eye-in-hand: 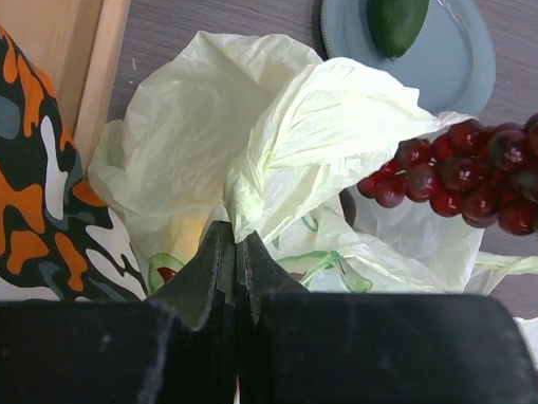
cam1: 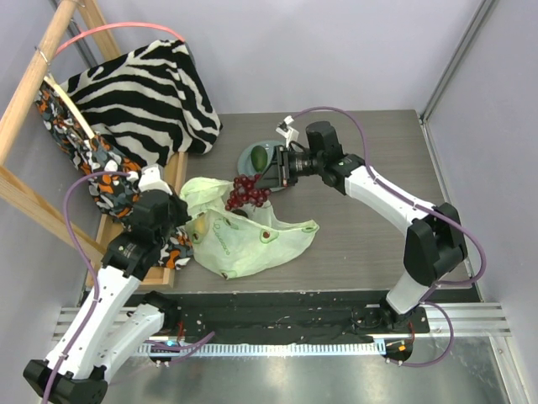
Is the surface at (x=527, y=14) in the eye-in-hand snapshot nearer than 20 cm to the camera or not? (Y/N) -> N
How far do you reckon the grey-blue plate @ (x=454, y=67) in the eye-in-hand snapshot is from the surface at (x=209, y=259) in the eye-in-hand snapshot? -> 45.8 cm
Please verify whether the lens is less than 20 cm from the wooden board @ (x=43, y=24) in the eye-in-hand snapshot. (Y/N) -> N
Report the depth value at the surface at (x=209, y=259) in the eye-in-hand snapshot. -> 10.8 cm
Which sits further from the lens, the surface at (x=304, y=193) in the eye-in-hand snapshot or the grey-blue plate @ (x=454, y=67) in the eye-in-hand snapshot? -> the grey-blue plate @ (x=454, y=67) in the eye-in-hand snapshot
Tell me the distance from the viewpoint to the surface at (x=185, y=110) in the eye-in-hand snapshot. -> 23.1 cm
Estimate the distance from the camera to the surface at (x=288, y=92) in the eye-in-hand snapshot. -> 15.3 cm
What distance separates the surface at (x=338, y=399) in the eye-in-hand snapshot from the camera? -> 3.0 cm
